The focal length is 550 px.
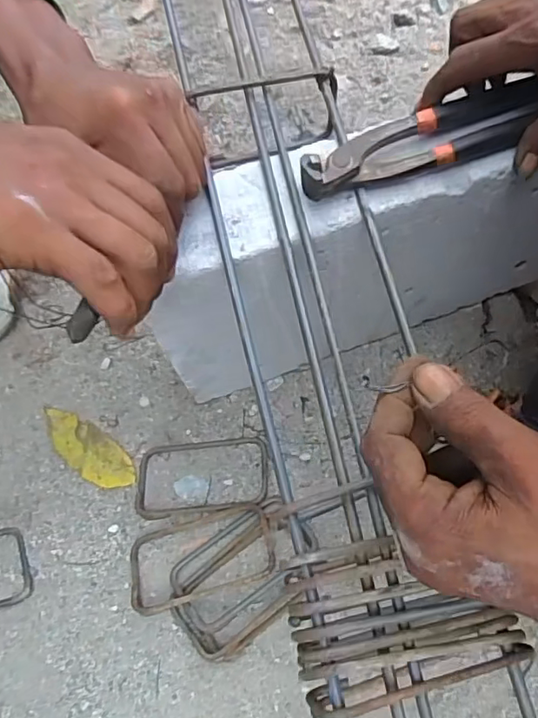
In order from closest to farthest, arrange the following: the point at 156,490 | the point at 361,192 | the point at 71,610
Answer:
the point at 361,192
the point at 71,610
the point at 156,490

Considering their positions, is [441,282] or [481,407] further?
[441,282]

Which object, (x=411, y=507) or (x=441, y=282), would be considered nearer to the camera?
(x=411, y=507)

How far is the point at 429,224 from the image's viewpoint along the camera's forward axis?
41.5 centimetres

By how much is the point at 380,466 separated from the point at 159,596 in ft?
1.036

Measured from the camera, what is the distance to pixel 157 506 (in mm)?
501

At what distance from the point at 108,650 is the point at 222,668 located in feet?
0.313

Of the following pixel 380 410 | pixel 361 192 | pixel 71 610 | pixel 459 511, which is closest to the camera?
pixel 459 511

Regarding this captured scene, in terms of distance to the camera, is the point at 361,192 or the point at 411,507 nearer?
the point at 411,507

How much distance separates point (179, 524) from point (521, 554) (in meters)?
0.352

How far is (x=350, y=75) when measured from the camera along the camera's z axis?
0.733 metres

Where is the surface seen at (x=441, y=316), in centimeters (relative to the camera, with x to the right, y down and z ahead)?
(18.3, -4.0, 56.4)

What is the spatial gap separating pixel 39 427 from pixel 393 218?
1.271 feet

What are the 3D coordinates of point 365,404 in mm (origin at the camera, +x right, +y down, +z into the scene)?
(100, 49, 537)

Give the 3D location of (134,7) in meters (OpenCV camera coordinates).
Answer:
(-0.166, -0.452, 0.823)

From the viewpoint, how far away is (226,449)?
522 mm

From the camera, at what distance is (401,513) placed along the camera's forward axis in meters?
0.202

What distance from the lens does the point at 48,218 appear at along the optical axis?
25.7 cm

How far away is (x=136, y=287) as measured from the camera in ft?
0.957

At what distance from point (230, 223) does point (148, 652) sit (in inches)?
13.25

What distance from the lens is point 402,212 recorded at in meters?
0.391

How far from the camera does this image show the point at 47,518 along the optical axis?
0.506m
